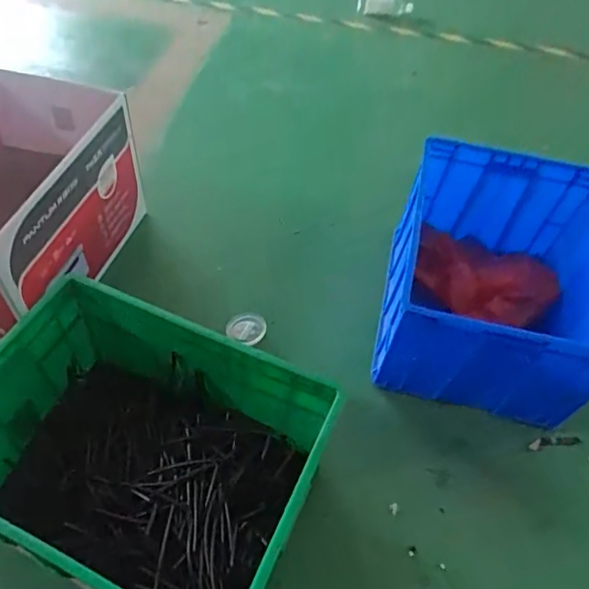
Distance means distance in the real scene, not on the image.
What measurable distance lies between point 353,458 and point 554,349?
0.400m

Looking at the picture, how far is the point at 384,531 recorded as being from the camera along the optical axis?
0.926 meters

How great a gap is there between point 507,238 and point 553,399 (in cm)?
51.2

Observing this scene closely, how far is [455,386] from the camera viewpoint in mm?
1032

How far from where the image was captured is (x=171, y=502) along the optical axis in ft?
2.728

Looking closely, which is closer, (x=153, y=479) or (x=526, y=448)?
(x=153, y=479)

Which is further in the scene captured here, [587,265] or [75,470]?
[587,265]

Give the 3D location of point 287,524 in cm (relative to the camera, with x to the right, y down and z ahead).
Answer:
(-1.0, 31.1, 68.3)

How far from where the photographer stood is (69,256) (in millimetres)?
1077

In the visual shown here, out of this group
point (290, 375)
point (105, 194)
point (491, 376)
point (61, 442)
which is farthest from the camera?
point (105, 194)

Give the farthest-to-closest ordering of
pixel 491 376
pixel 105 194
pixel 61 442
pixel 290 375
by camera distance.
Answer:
pixel 105 194
pixel 491 376
pixel 61 442
pixel 290 375

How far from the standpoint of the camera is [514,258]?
1.206 metres

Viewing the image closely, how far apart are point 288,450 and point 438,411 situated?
0.327 metres

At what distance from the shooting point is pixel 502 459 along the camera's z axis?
1037 millimetres

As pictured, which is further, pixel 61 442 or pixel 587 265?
pixel 587 265

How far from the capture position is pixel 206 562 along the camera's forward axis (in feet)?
2.608

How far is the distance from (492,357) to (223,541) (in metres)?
0.572

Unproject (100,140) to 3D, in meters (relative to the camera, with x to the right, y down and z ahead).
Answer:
(-0.392, -0.306, 1.052)

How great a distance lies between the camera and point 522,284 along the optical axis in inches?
47.01

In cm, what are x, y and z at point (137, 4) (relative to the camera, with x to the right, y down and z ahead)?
(-47.7, -86.2, 162.1)

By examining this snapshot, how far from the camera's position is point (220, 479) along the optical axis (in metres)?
0.870

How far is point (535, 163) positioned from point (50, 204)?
105.4cm

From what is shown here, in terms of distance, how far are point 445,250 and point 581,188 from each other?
1.073 ft
